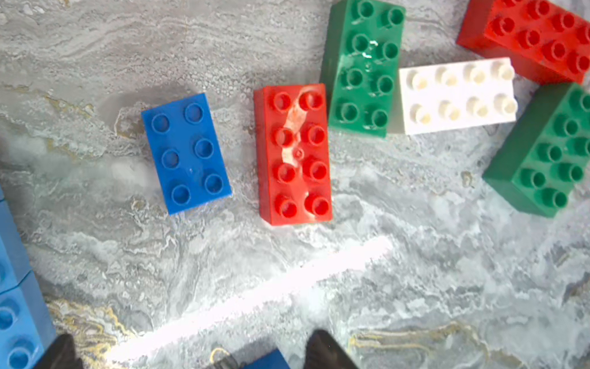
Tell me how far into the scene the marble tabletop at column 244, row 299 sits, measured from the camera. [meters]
Depth: 0.214 meters.
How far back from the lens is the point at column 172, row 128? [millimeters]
170 millimeters.
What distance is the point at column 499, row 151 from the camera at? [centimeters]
25.9 centimeters.
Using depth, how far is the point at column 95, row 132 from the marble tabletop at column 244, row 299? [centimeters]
Straight line: 11.3 centimeters.
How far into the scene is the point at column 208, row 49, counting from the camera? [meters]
The point at column 208, row 49 sits about 0.192 meters away.
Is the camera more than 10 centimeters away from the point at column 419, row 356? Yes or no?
yes
